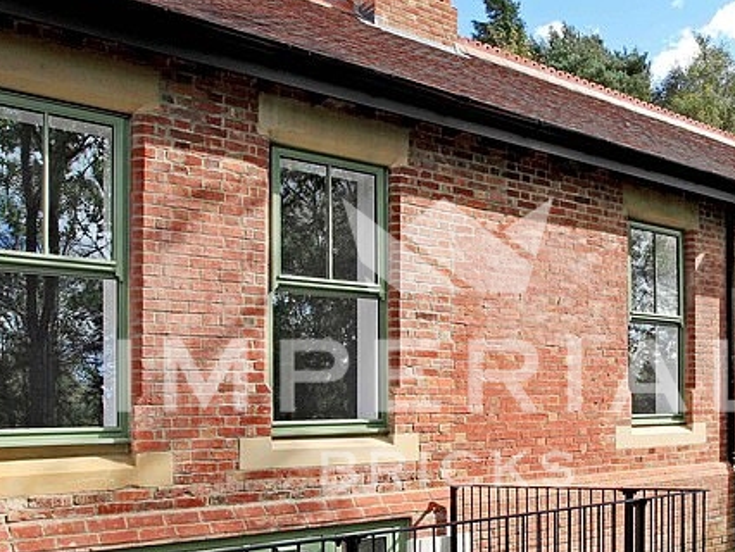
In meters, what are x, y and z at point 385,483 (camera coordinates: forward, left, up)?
(6.67, -0.14, -1.55)

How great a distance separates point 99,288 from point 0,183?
812 mm

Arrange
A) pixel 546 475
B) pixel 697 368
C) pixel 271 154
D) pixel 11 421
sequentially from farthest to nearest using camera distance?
pixel 697 368, pixel 546 475, pixel 271 154, pixel 11 421

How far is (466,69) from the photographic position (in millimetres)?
9444

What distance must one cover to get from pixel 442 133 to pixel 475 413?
2.27 meters

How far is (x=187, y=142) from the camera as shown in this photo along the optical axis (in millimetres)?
6007

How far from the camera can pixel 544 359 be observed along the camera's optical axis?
7.79 meters

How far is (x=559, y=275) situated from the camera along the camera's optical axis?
798 cm

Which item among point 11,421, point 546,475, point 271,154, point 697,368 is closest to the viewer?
point 11,421

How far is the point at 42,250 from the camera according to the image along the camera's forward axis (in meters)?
5.58

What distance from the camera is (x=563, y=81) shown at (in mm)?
12622

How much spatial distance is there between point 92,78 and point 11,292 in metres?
1.36

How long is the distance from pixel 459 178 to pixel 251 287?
215cm

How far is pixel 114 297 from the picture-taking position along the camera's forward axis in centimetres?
579

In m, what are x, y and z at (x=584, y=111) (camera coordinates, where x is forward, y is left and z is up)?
(10.40, -2.49, 1.89)

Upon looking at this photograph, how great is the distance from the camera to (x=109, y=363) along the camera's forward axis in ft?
18.9

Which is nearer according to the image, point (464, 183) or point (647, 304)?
point (464, 183)

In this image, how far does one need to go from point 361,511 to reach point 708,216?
5.24 metres

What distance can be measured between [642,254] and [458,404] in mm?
3006

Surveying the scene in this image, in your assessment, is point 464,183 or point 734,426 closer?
point 464,183

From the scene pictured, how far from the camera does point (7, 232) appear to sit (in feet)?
18.2

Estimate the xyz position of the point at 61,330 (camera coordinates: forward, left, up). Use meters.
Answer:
(5.62, 1.83, -0.34)

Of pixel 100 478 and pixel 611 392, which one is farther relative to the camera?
pixel 611 392
